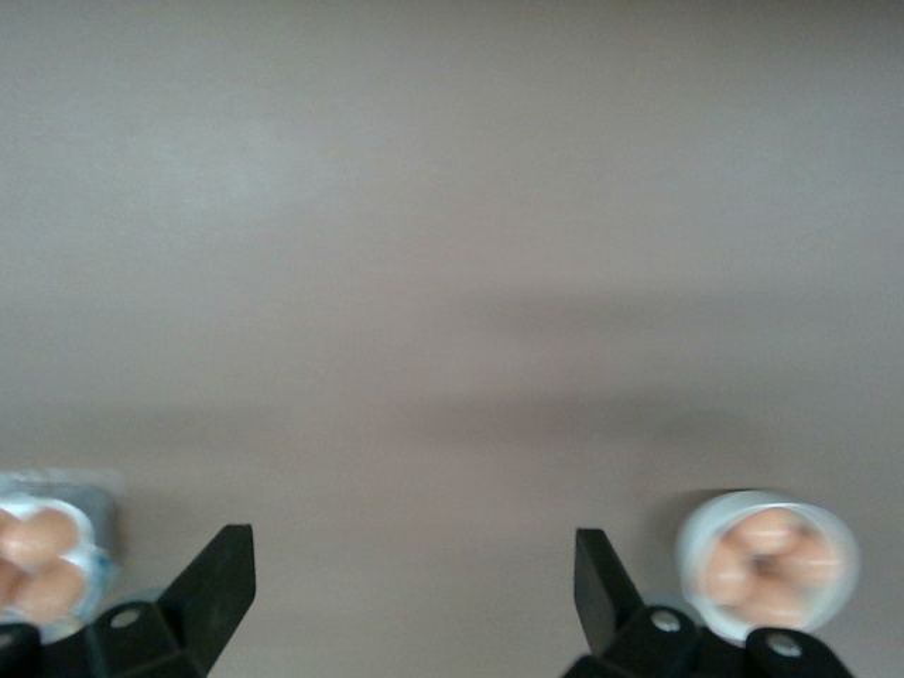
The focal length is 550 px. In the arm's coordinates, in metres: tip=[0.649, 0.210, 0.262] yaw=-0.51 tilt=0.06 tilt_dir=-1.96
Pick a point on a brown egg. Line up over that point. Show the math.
Brown egg: pixel (45, 536)
Where the gripper would land: (435, 360)
Error right in the image ≈ -0.289 m
Error up in the image ≈ -0.120 m
Image right, in the arm's axes = (cos(yaw), sin(yaw)) = (cos(-0.51), sin(-0.51)) = (0.873, -0.488)
Image up, in the arm's axes = (-sin(yaw), cos(yaw)) = (0.488, 0.873)
Move = error right · image right + error up · image up = -0.289 · (0.873, -0.488) + (-0.120) · (0.488, 0.873) = (-0.311, 0.036) m
Goal = tip + move = (0.649, 0.210) + (-0.311, 0.036) = (0.338, 0.246) m
Distance to move = √((-0.311)² + 0.036²) = 0.313 m
Lined up to begin with (within 0.02 m)? 0.313 ≥ 0.02, so no
